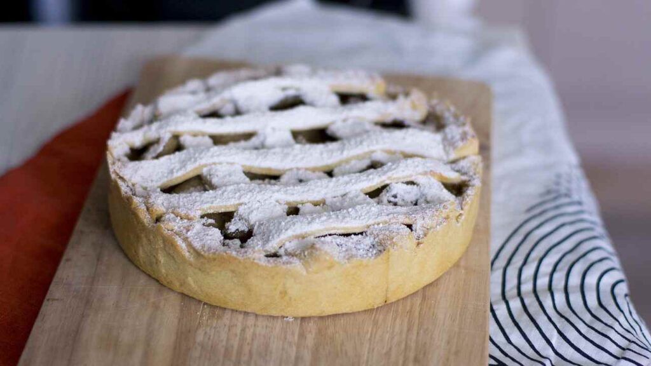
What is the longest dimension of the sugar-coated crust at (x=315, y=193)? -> 22.5 cm
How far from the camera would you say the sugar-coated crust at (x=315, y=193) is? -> 68.2 cm
